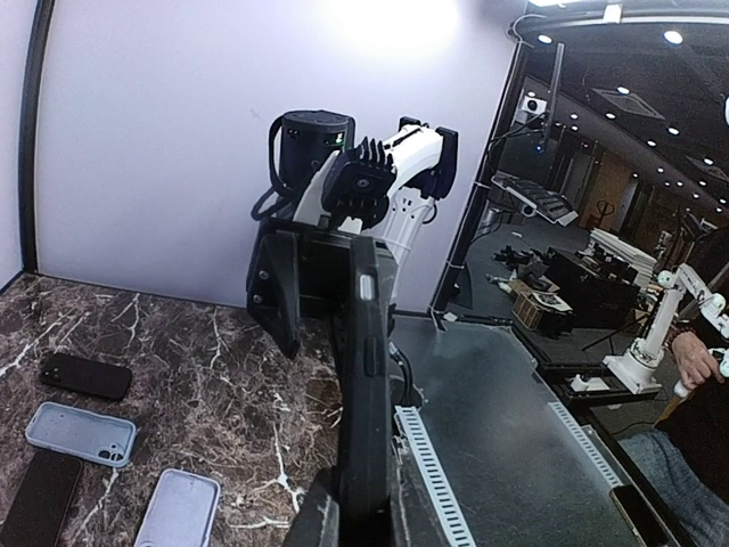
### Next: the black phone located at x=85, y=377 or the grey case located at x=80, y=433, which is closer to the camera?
the grey case

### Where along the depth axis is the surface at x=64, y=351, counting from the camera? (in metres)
~0.516 m

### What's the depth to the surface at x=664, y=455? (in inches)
~26.1 in

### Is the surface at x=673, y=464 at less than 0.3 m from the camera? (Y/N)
N

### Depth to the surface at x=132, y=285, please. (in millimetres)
~799 mm

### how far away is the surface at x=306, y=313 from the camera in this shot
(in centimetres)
~30.1 cm

